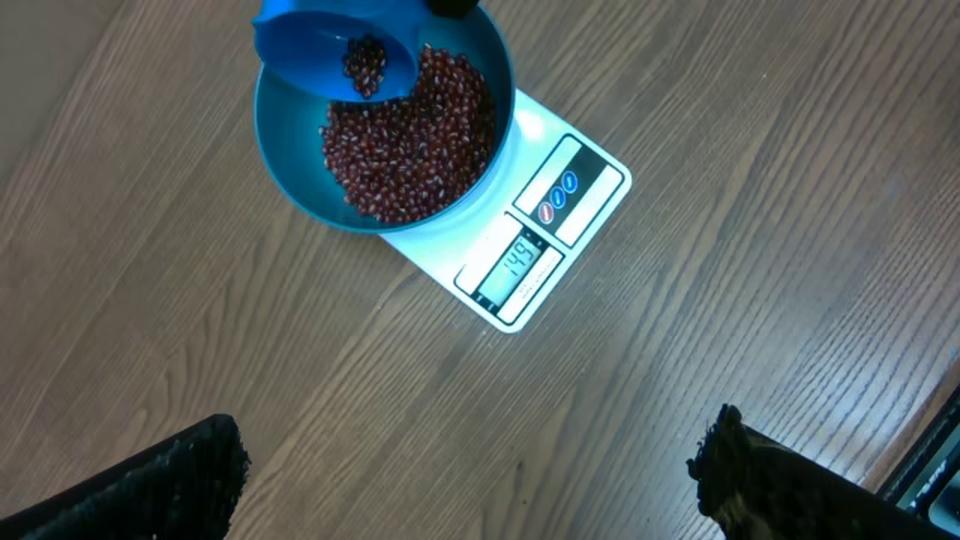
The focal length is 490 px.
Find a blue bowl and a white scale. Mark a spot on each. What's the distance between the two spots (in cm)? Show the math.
Blue bowl: pixel (288, 110), depth ≈ 33.2 cm
White scale: pixel (498, 249), depth ≈ 36.5 cm
Offset in the image plane ≈ 17.3 cm
Depth offset = 36.5 − 33.2 = 3.3 cm
Distance = √(offset in the image plane² + depth offset²) = √(17.3² + 3.3²) = 17.6 cm
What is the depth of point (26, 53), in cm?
46.1
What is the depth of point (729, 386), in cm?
35.2
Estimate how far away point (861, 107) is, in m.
0.352
